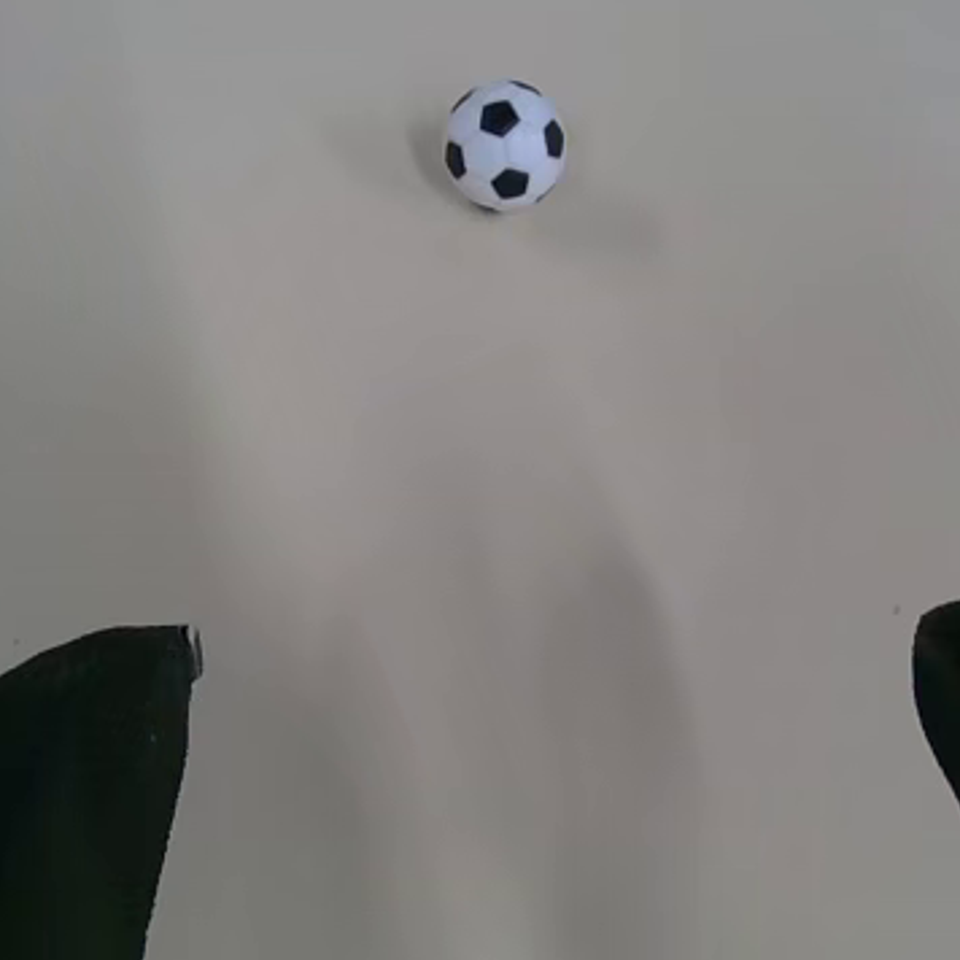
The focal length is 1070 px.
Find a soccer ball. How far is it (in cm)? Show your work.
Pixel: (508, 141)
Opposite edges: (476, 90), (533, 203)
Size in the image = √((533 − 476)² + (203 − 90)²) = 127 px
Real size ≈ 2.1 cm
Depth = focal length × real size ÷ size in the image = 1070 × 2.1 ÷ 127 = 17.7 cm
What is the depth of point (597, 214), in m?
0.209
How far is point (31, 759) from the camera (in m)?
0.070
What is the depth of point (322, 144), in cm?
21.0
